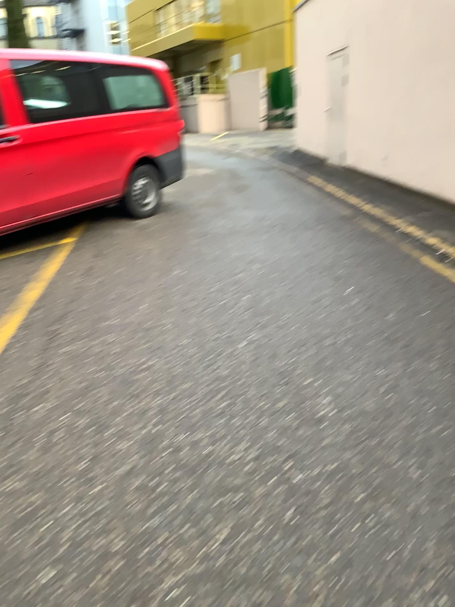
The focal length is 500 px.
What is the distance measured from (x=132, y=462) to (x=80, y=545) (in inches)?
16.6

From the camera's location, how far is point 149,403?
2.43m

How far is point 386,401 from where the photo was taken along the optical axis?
2396 millimetres

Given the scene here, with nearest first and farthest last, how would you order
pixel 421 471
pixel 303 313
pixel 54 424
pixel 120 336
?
pixel 421 471
pixel 54 424
pixel 120 336
pixel 303 313

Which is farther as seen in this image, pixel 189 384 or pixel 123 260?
pixel 123 260

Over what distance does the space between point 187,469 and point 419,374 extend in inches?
50.9

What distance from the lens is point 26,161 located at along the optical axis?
4.71 metres

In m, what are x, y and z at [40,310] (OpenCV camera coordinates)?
(-1.31, 0.10, 3.54)

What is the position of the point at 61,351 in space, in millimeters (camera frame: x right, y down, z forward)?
(-971, 318, 2963)

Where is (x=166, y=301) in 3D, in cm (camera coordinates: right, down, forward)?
(-45, 3, 372)

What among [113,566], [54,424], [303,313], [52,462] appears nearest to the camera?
[113,566]

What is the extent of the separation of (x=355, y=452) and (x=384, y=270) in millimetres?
2561

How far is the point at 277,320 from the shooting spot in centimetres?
335

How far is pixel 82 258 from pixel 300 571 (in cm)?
378

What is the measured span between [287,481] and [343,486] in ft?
0.69

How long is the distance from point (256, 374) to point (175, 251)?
2561mm

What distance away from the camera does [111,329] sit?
324 centimetres

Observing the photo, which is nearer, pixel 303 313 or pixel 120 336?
pixel 120 336

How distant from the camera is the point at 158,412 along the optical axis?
236 centimetres

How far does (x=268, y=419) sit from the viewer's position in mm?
2277

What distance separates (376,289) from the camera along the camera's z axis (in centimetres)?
389

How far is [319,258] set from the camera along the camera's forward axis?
4.68 metres

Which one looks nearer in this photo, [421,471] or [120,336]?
[421,471]
